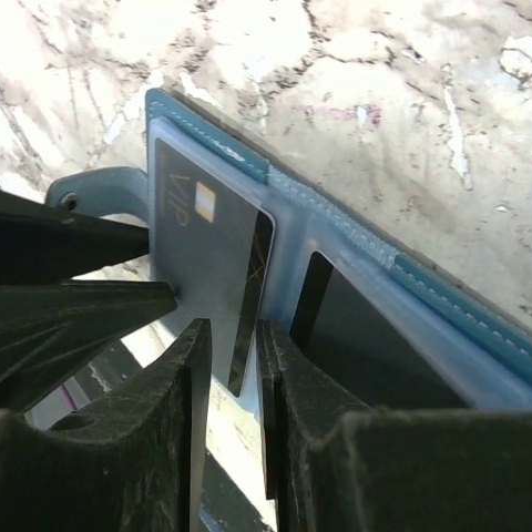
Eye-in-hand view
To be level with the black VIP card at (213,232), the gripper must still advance 24 mm.
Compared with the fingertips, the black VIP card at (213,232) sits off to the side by 7 mm left.
